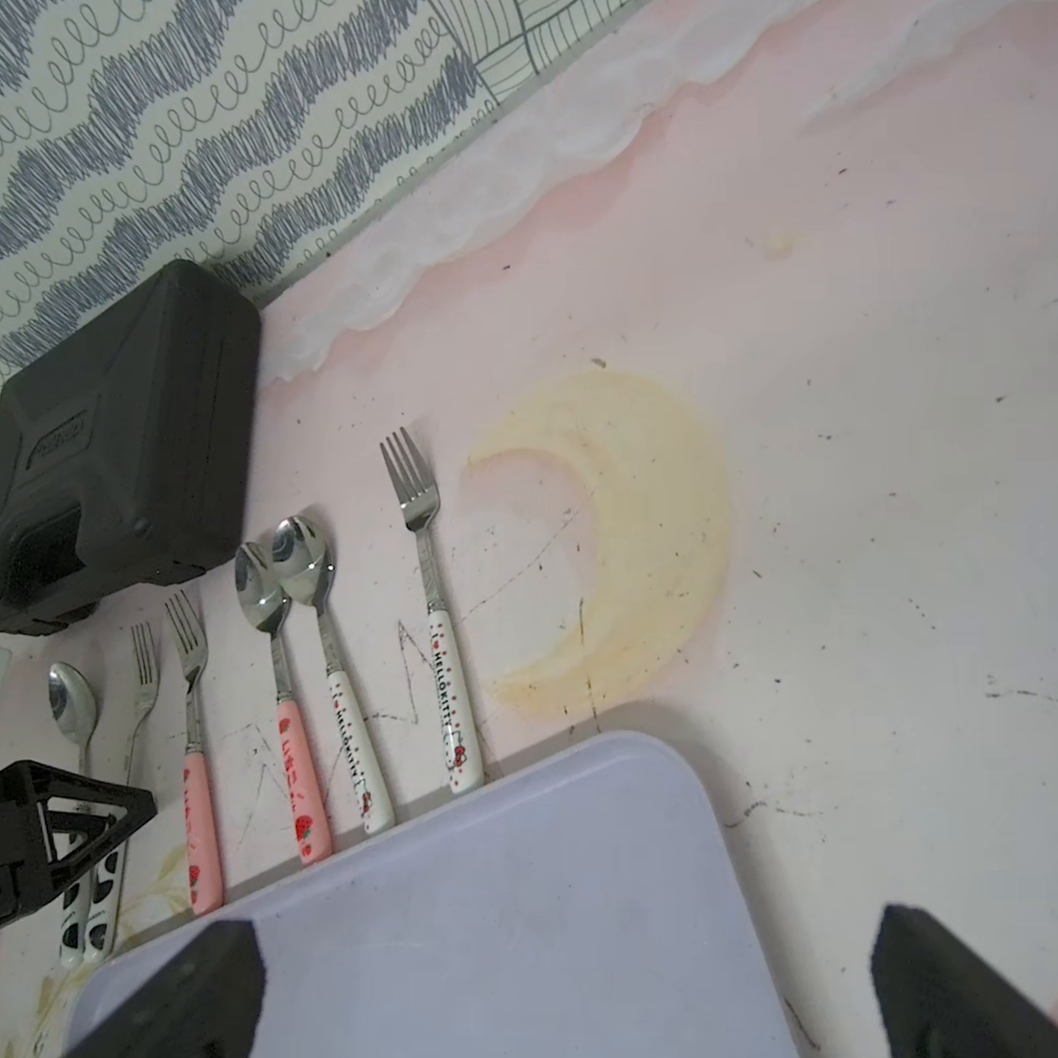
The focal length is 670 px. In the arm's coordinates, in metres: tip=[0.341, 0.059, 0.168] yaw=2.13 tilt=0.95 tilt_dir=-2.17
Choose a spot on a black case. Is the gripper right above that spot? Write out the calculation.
Black case: pixel (112, 487)
Going straight down, the gripper lands at: (792, 900)
Gap right in the picture ≈ -0.346 m
Gap up in the picture ≈ 0.195 m
Picture right, in the arm's axes = (cos(yaw), sin(yaw)) = (cos(2.13), sin(2.13)) = (-0.531, 0.848)
Picture up, in the arm's axes = (-sin(yaw), cos(yaw)) = (-0.848, -0.531)
Move = gap right * picture right + gap up * picture up = -0.346 * (-0.531, 0.848) + 0.195 * (-0.848, -0.531) = (0.018, -0.397) m
Goal = tip + move = (0.341, 0.059) + (0.018, -0.397) = (0.359, -0.338) m
Distance to move = sqrt(0.018^2 + (-0.397)^2) = 0.397 m
Lined up (within 0.02 m)? 0.397 >= 0.02, so no
